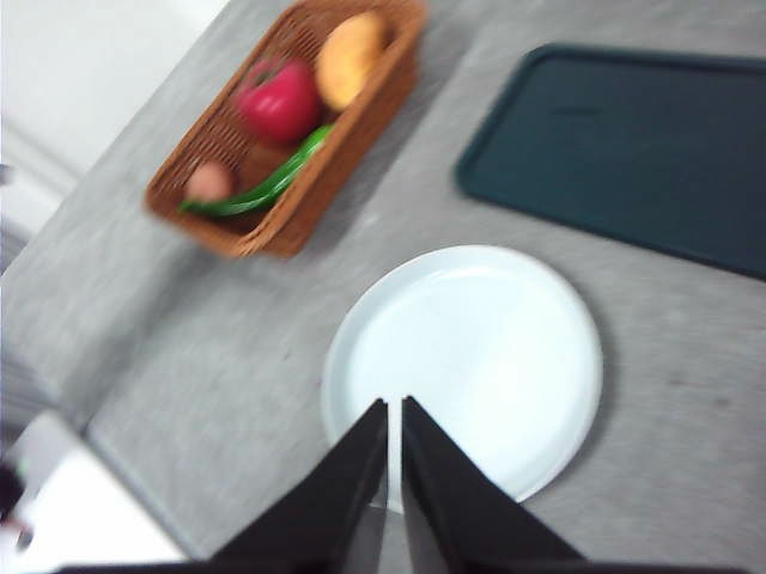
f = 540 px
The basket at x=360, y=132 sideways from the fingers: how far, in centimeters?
2.8cm to the left or so.
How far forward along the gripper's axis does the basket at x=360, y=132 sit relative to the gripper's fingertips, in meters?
Something like 0.394m.
